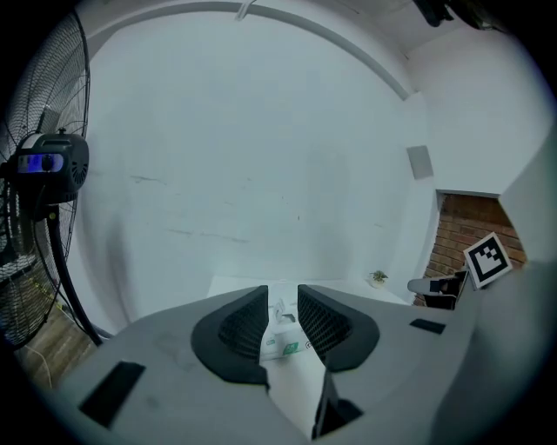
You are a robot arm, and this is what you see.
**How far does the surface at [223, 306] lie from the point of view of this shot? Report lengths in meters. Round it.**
Around 0.07 m.

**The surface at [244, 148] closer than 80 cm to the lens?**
yes

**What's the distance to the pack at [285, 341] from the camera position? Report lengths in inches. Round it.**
It's roughly 8 in from the lens.

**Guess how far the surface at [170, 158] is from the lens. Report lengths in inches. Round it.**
I'd say 12 in.

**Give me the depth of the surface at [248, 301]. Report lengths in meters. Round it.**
0.08 m or so.

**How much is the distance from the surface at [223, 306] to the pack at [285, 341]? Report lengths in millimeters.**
Roughly 218 mm in a straight line.

